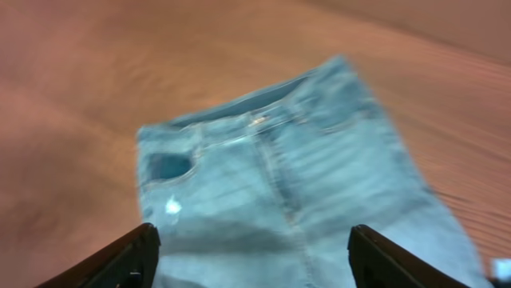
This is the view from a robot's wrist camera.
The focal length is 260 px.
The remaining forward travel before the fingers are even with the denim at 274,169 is 29 cm.
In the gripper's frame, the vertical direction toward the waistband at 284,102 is down.
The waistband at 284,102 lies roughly 36 cm from the fingertips.
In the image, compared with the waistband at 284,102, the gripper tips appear lower.
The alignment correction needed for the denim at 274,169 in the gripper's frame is 3 cm to the right and 14 cm down.
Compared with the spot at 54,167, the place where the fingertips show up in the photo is lower.
